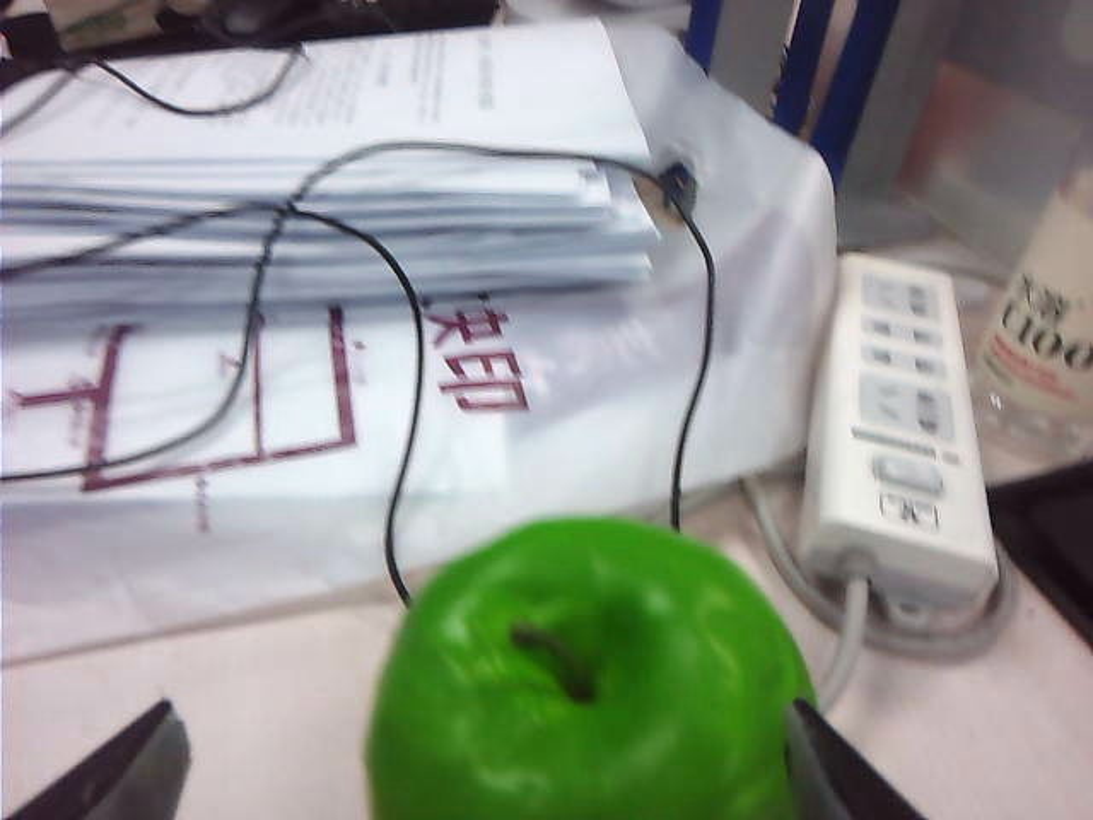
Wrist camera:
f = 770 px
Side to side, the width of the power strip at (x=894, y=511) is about 6 centimetres.
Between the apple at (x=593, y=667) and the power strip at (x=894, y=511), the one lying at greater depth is the power strip.
